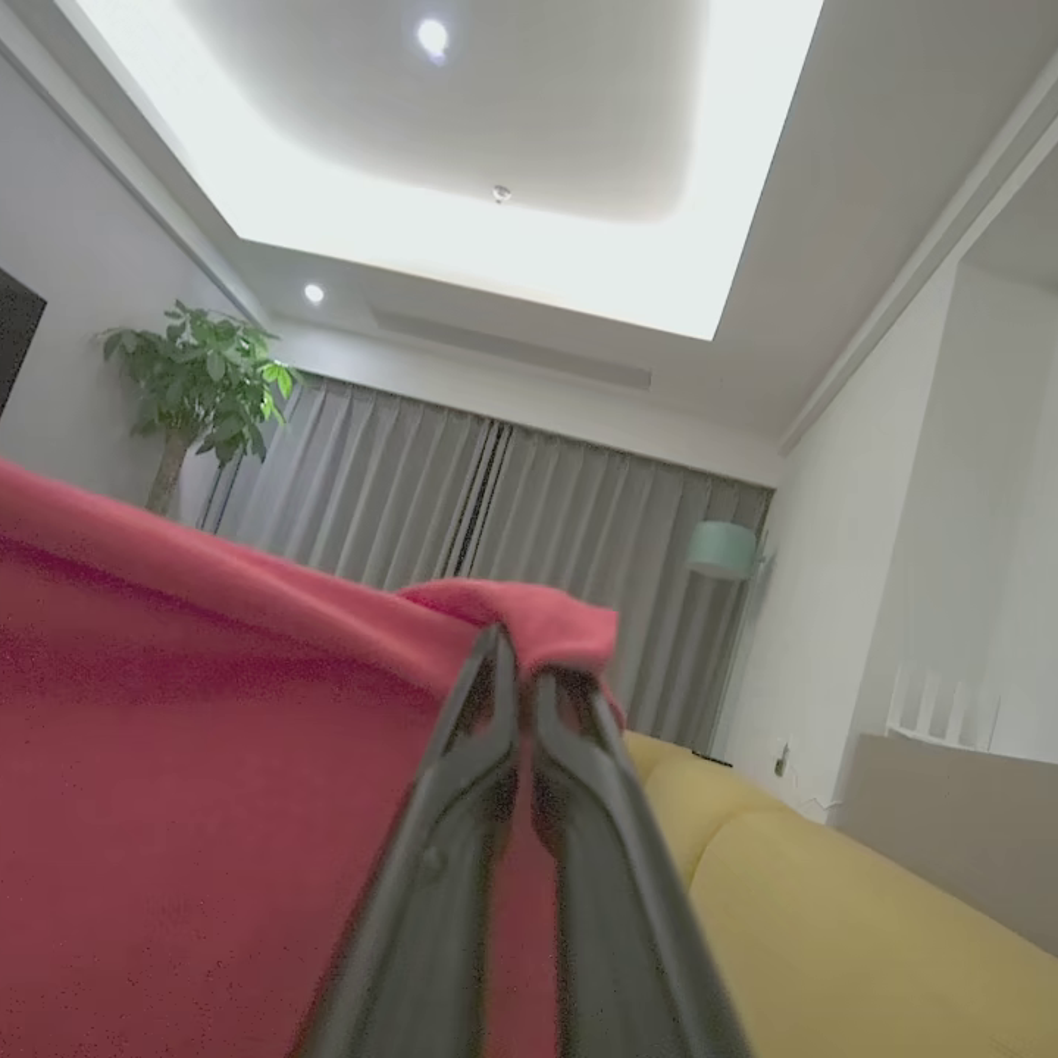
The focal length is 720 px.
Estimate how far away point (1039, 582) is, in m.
1.587
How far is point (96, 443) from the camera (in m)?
3.101
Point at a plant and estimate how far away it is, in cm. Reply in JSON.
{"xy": [207, 376], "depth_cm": 312.5}
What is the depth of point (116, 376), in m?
3.123
